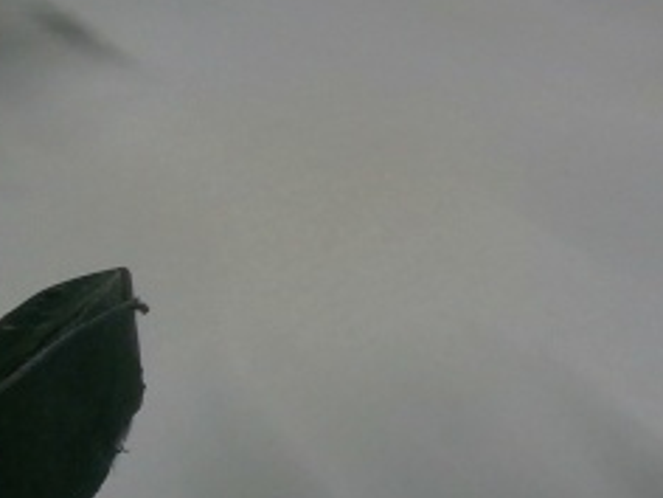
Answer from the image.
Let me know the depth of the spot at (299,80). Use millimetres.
324 millimetres or so.
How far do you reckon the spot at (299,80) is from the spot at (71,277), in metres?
Roughly 0.162 metres in a straight line.
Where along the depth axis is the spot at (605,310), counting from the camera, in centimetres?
Its depth is about 19.0 centimetres.
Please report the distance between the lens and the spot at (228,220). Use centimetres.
Somewhere near 23.6 centimetres.
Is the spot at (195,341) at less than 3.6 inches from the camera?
No.
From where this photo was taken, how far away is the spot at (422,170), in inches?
Maybe 10.0 inches.
